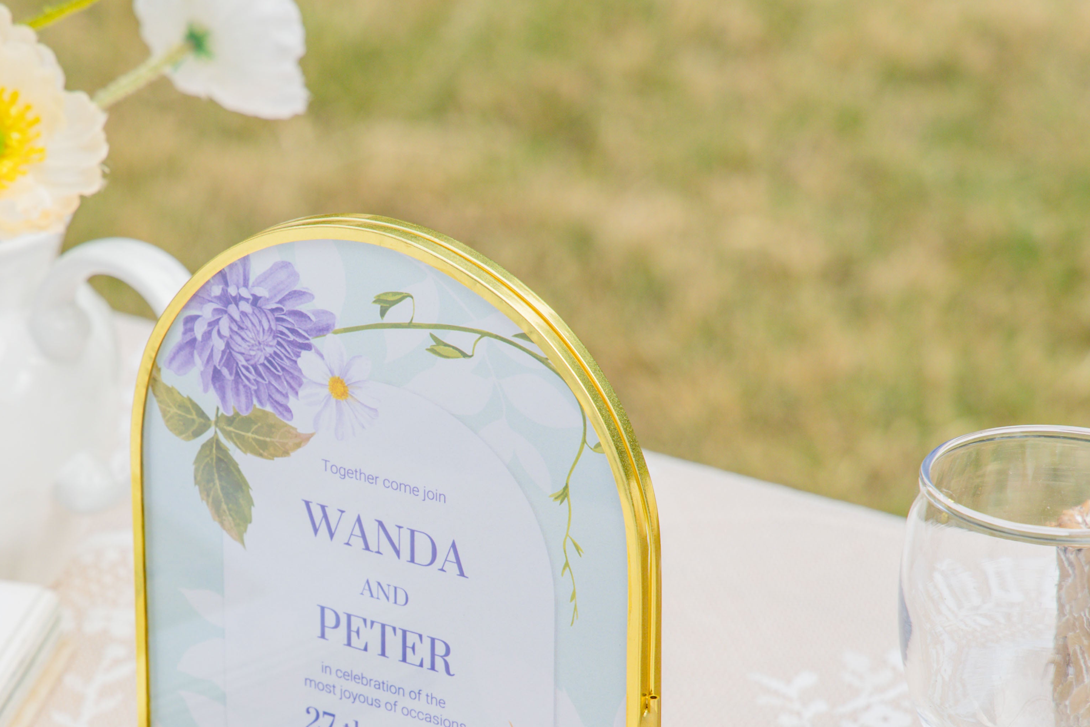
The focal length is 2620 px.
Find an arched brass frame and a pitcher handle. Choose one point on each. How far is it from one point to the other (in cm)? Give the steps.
Arched brass frame: pixel (641, 708), depth ≈ 60.0 cm
Pitcher handle: pixel (75, 334), depth ≈ 79.5 cm
Gap in the image plane ≈ 18.4 cm
Depth gap = 79.5 − 60.0 = 19.5 cm
Straight-line distance = √(gap in the image plane² + depth gap²) = √(18.4² + 19.5²) = 26.8 cm
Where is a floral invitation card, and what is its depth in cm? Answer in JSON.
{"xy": [385, 632], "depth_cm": 63.2}
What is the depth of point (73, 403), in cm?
80.7
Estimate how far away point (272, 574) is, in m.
0.643
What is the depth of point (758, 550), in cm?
85.2
